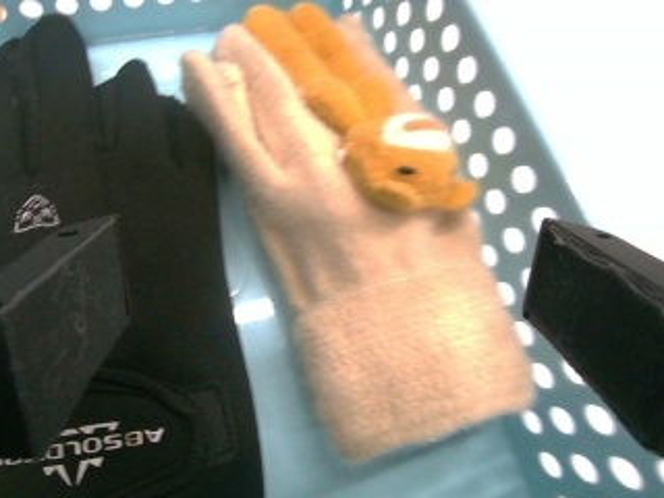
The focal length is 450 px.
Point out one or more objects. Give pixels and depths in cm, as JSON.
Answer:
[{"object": "orange plush animal", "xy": [378, 125], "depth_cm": 15.4}, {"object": "blue basket", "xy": [526, 175], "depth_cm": 15.0}]

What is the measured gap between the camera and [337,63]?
196mm

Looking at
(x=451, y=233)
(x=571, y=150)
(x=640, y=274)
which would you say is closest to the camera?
(x=640, y=274)

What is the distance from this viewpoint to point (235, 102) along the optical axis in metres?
0.177

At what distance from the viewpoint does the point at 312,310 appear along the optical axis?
156mm

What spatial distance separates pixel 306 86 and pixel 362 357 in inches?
4.22

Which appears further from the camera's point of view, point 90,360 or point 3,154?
point 3,154

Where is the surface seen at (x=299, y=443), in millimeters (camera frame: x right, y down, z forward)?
(-12, 70, 162)

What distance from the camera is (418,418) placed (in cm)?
13.8

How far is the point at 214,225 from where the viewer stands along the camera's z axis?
165 mm

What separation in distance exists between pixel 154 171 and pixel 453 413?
0.132m

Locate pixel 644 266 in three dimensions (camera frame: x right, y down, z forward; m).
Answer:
(0.050, 0.003, 0.076)

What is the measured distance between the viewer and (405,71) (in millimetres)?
197

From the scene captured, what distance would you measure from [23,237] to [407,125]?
13.4cm

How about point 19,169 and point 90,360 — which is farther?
point 19,169

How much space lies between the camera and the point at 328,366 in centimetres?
14.8

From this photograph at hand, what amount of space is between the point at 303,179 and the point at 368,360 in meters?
0.065

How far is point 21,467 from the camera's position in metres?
0.116
